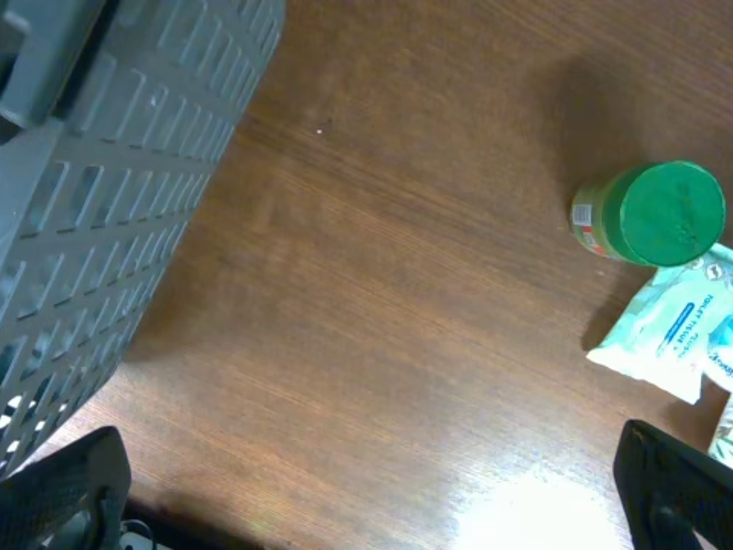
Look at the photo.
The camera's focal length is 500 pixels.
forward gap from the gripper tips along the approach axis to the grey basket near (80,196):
99 mm
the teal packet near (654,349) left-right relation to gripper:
right
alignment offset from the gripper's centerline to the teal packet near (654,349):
209 mm right, then 140 mm down
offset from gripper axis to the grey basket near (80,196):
105 mm left, then 21 mm up
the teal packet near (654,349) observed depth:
370 mm
